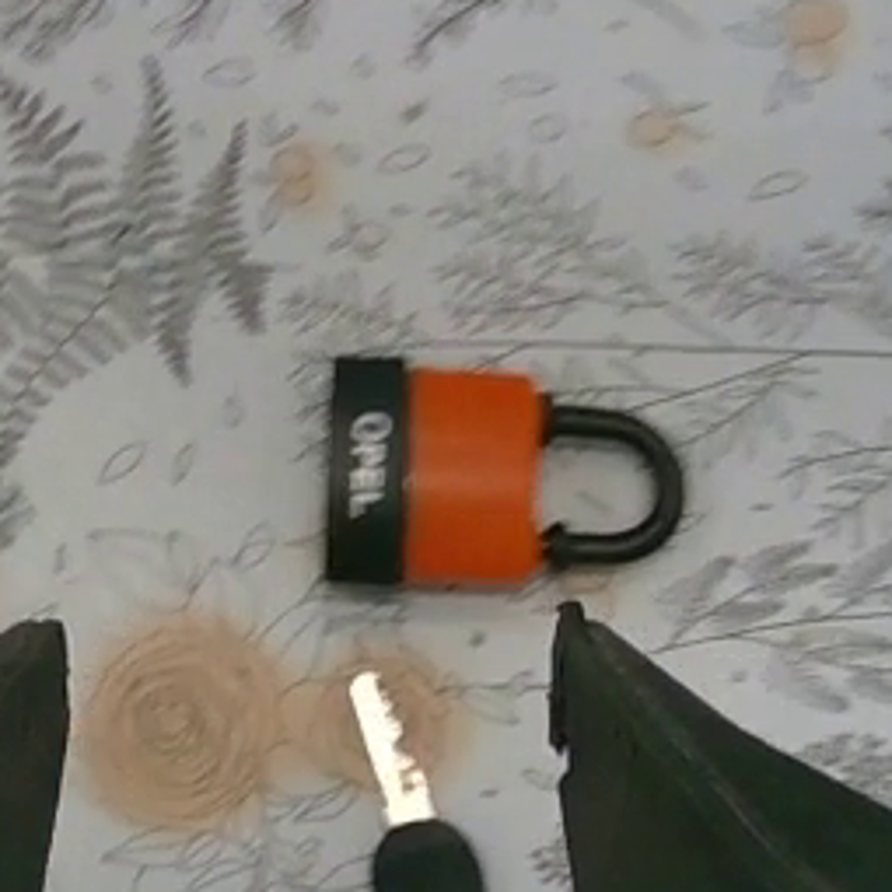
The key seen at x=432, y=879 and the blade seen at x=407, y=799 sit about 1.6 centimetres from each other.
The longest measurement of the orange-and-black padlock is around 7.0 centimetres.
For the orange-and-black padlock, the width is 4.0 centimetres.
